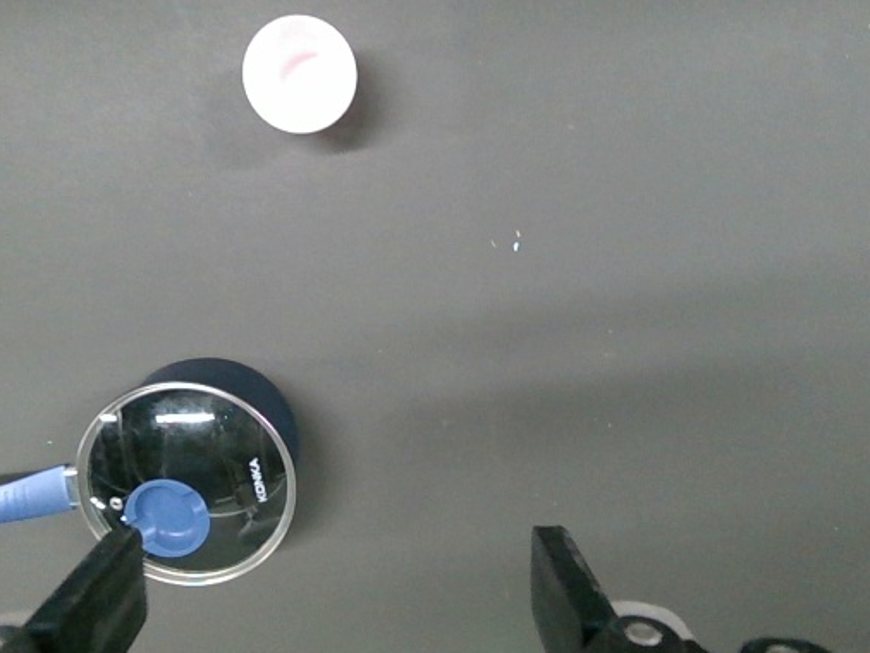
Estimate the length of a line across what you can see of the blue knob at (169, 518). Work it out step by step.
Physical size ≈ 5.9 cm
Endpoints: (143, 485), (195, 551)
Apparent size = sqrt((195 - 143)^2 + (551 - 485)^2) = 84 px
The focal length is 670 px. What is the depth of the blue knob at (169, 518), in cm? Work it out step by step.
Depth = focal length * physical size / apparent size = 670 * 5.9 / 84 = 47.1 cm
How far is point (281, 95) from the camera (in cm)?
45.3
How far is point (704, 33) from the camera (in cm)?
51.5
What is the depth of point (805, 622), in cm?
63.9
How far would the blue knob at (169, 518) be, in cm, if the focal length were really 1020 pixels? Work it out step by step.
Depth = focal length * physical size / apparent size = 1020 * 5.9 / 84 = 71.6 cm
